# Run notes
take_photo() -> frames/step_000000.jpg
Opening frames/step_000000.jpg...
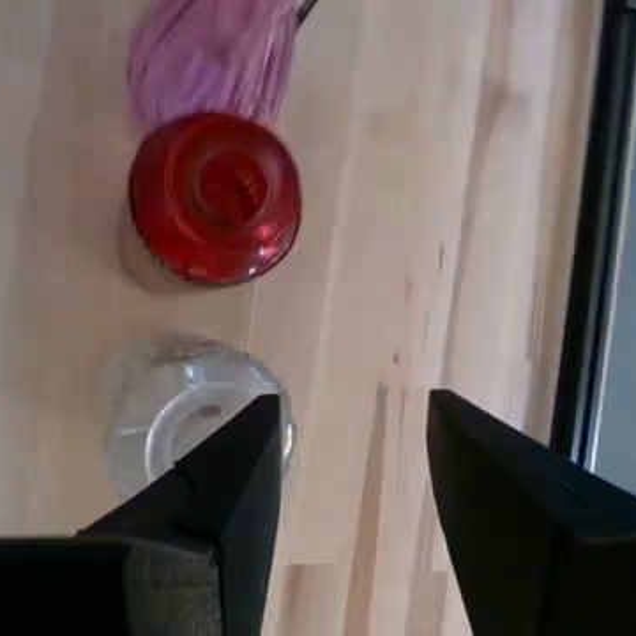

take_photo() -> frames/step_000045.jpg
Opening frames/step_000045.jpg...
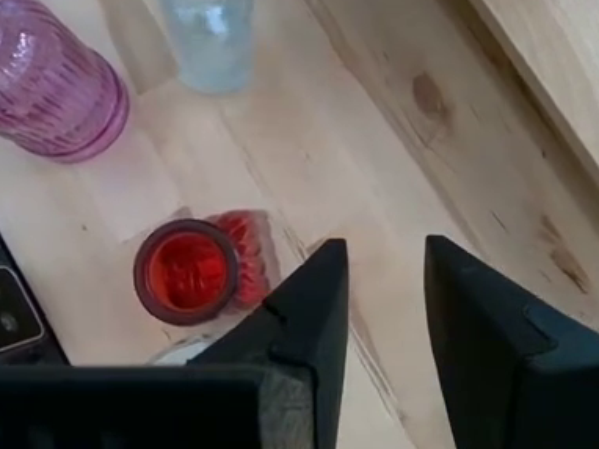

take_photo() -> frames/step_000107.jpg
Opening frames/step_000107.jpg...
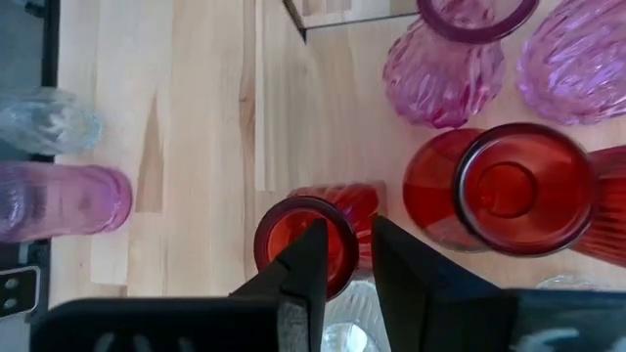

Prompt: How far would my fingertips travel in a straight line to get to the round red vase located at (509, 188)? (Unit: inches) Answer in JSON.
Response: {"estimate_in": 2.3}

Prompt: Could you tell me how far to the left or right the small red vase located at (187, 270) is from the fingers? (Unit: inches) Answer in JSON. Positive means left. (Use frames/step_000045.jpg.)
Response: {"left_in": 2.6}

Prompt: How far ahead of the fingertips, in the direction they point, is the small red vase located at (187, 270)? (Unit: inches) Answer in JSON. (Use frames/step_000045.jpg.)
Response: {"estimate_in": 2.5}

